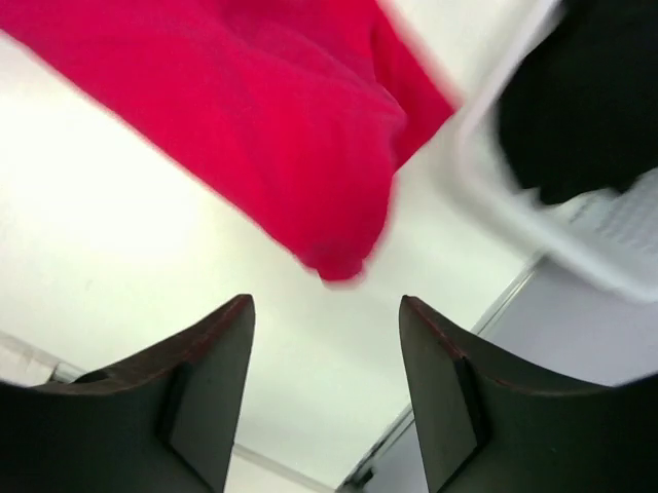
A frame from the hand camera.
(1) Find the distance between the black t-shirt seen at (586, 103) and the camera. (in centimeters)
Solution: 35.2 cm
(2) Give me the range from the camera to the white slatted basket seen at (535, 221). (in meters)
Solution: 0.426 m
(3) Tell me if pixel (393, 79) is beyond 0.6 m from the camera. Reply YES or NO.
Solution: NO
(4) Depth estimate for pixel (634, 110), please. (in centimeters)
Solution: 34.6 cm
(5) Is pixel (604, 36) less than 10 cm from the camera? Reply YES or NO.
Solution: NO
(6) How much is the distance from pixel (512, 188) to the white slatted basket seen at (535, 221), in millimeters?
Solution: 47 mm
